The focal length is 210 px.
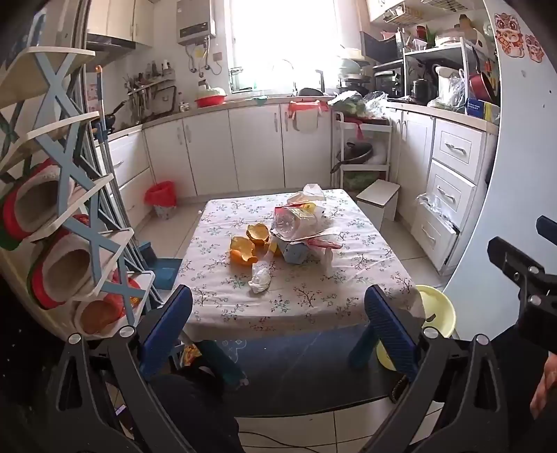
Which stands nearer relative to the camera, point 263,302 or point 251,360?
point 263,302

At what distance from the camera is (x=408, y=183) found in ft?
3.623

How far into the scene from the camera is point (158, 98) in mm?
1530

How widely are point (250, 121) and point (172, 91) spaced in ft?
3.200

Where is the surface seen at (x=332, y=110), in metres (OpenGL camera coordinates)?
(0.384, 0.803, -1.295)

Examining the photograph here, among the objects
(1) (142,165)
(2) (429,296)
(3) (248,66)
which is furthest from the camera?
(3) (248,66)

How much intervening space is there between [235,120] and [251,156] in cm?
29.9

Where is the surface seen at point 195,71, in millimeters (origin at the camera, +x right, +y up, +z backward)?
(-764, 1452, -1525)

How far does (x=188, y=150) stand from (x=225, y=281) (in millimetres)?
1387

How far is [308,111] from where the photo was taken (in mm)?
1232

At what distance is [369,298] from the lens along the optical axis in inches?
4.05

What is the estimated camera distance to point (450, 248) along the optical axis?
73.3 cm

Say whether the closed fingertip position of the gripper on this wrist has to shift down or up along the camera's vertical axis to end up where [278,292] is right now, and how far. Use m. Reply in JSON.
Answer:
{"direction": "down", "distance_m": 0.089}

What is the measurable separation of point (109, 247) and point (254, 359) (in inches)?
23.06

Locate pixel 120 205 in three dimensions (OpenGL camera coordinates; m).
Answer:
(-0.643, 0.088, -0.705)

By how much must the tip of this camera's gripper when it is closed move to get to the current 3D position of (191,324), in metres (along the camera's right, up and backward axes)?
(-0.156, -0.143, -0.209)

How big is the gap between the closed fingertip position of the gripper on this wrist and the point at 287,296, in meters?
0.270

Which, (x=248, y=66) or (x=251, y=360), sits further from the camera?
(x=248, y=66)

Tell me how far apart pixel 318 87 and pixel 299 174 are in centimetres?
90.3

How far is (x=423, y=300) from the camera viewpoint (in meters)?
0.557

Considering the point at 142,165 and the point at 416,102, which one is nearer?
the point at 416,102

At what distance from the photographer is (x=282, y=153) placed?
1513 millimetres

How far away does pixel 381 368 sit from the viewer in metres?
0.557

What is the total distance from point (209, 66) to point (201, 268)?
1.961 metres

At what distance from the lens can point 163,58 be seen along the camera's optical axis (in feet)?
4.504

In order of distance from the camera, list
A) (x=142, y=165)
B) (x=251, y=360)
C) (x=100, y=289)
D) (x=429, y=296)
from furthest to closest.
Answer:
(x=142, y=165)
(x=251, y=360)
(x=429, y=296)
(x=100, y=289)

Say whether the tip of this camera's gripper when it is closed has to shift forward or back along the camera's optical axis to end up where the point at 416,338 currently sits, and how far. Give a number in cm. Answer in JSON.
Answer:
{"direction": "back", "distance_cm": 6.8}
